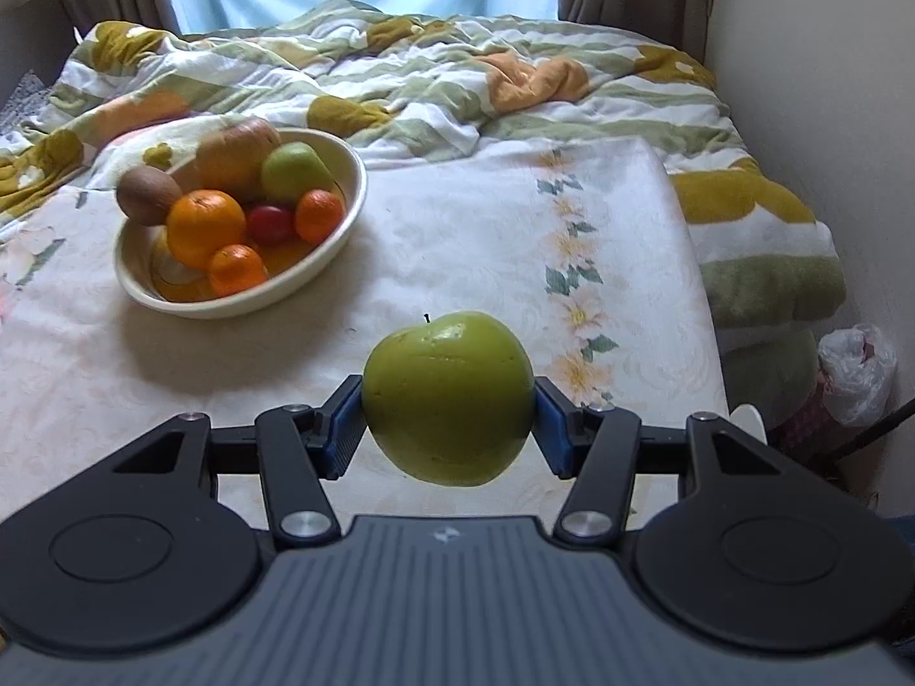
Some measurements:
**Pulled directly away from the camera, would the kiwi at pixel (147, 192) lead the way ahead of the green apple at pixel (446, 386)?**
yes

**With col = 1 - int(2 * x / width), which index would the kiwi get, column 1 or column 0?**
column 1

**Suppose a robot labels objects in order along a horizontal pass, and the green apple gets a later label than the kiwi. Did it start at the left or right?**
left

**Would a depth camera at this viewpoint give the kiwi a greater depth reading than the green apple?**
yes

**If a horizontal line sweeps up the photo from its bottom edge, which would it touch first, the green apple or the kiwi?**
the green apple

